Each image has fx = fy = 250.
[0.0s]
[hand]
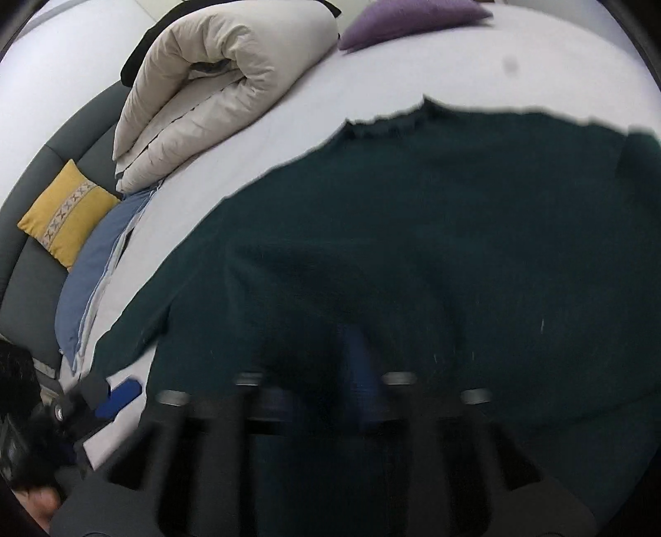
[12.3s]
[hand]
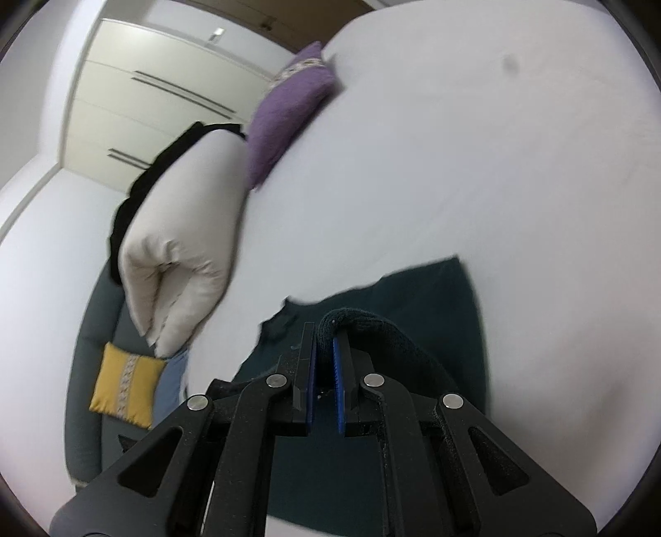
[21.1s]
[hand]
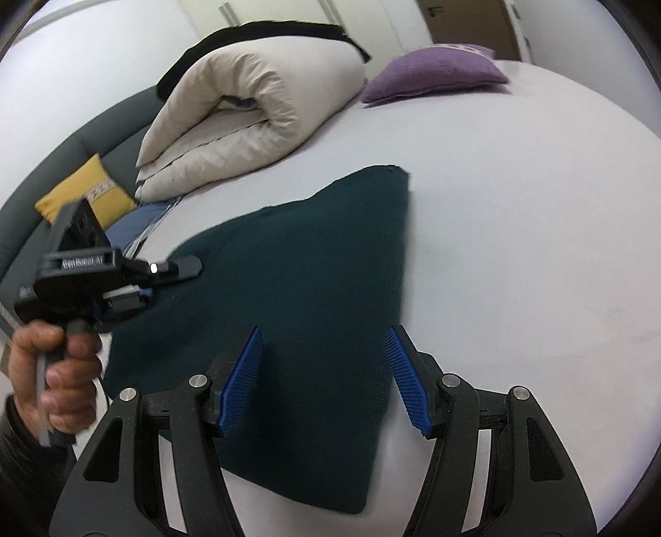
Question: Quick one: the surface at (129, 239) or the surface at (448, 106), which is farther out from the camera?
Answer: the surface at (129, 239)

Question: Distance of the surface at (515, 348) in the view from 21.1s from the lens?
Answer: 0.134 m

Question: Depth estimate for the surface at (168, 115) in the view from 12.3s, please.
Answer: 1.610 m

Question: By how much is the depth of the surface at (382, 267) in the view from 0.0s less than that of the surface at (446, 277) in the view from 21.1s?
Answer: 0.060 m

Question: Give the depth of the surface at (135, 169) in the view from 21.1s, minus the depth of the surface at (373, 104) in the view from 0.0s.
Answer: 0.768 m

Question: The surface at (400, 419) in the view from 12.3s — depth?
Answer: 0.062 m

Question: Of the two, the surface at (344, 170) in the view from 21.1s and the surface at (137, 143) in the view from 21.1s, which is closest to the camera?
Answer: the surface at (344, 170) in the view from 21.1s

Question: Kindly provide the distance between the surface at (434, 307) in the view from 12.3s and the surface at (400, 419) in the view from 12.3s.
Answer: 0.161 m

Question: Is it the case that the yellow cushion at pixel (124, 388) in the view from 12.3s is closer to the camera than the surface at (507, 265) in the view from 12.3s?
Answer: no

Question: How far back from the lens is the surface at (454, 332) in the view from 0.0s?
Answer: 0.100 m

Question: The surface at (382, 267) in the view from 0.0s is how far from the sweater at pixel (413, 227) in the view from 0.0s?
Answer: 0.030 m

